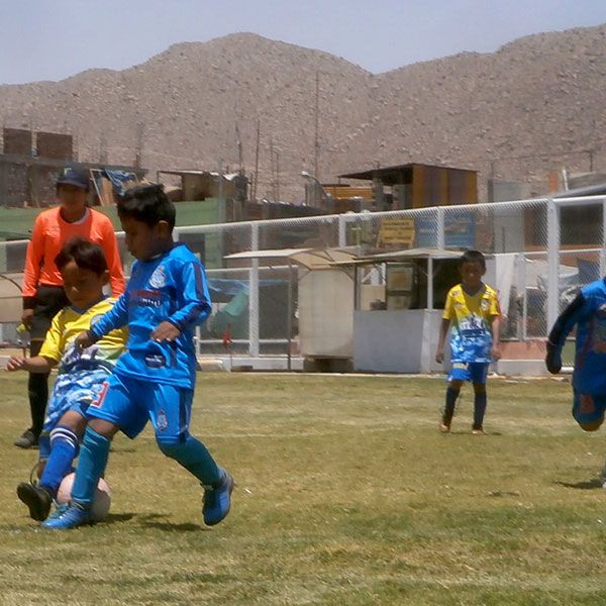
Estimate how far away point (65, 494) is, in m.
7.562
